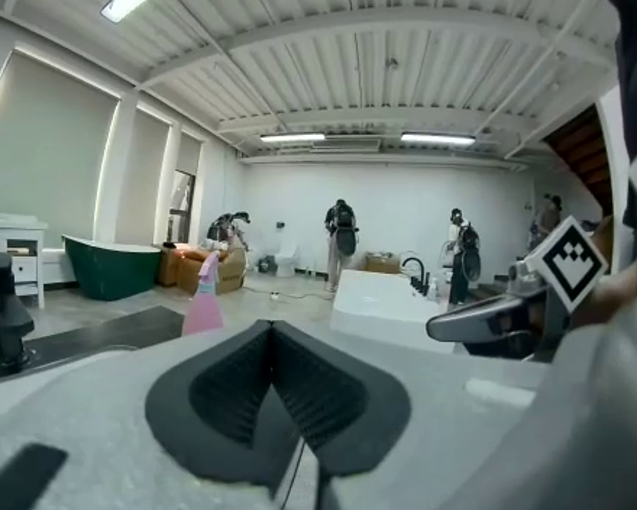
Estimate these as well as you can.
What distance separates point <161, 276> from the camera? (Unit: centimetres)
It's roughly 251.0 cm from the lens.
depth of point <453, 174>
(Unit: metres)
Somewhere near 4.173 m.
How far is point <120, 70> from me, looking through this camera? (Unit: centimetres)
I'd say 133.4 cm.
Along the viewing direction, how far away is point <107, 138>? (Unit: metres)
Approximately 1.729 m.
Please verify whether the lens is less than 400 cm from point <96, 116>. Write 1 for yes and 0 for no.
1
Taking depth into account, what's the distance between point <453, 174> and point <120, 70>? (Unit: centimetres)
Close to 592.6 cm.
